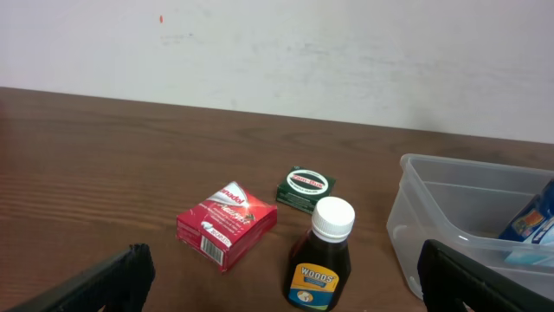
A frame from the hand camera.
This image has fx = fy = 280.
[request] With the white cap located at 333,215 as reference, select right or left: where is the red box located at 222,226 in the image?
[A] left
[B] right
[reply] [A] left
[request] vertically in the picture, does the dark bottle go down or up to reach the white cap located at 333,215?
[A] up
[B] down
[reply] [A] up
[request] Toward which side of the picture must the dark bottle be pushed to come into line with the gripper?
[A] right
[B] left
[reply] [B] left
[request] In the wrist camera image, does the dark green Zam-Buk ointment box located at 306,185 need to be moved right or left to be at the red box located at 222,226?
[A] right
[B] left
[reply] [B] left
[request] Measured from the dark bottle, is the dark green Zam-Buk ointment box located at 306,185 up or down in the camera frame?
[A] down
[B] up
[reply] [B] up
